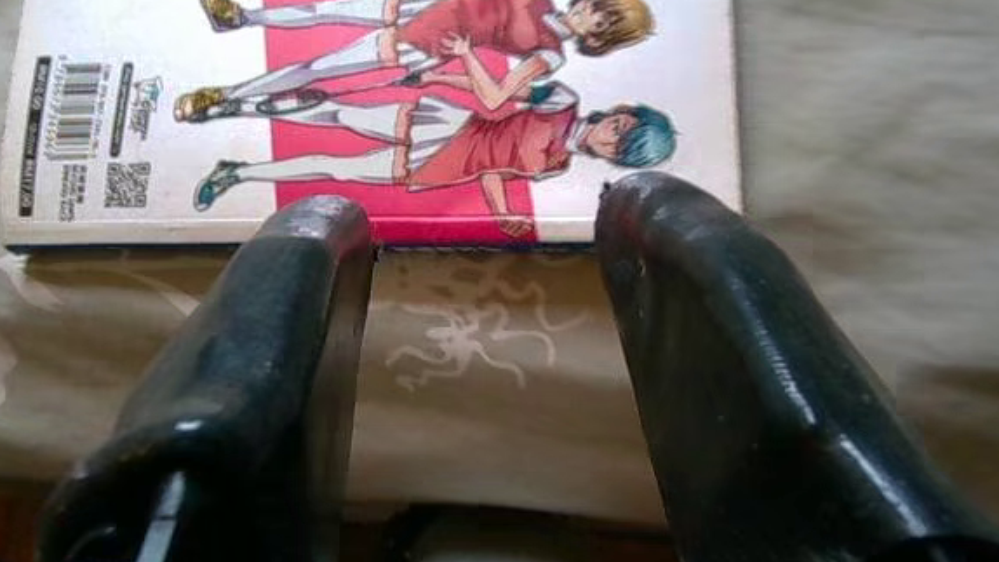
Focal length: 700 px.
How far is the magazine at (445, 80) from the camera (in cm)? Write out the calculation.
Real size ~ 20.7 cm
Edge pixels: (13, 80), (733, 80)
Size in pixels = 733 - 13 = 720 px
Distance = focal length * real size / size in pixels = 700 * 20.7 / 720 = 20.1 cm
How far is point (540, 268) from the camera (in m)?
0.18
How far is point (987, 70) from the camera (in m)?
0.17
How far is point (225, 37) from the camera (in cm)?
19.9
